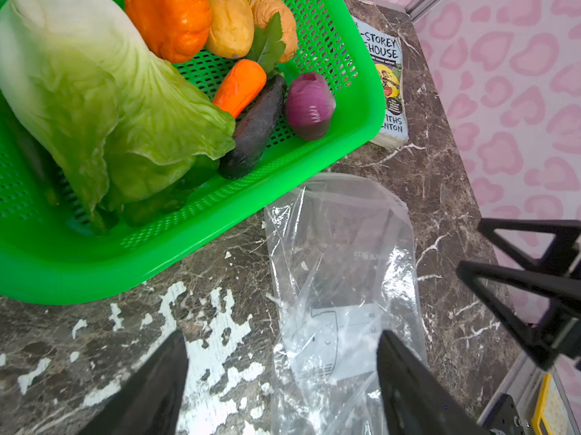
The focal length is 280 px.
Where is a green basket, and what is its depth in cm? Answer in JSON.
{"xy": [25, 247], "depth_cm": 14.5}
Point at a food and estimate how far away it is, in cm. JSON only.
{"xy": [168, 9], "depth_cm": 23.7}
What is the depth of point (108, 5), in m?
0.193
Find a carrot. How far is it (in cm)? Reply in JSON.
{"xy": [242, 84], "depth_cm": 29.6}
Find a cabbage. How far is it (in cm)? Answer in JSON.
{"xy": [124, 122], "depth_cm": 16.2}
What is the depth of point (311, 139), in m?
0.341
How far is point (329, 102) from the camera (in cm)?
32.2
